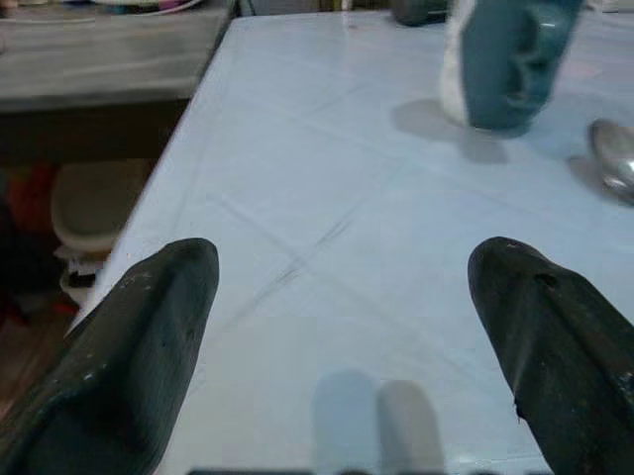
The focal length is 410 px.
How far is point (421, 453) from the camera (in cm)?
12.3
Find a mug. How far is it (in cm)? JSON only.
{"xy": [510, 59], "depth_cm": 23.3}
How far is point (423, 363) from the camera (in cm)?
14.7
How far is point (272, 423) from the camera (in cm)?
13.4
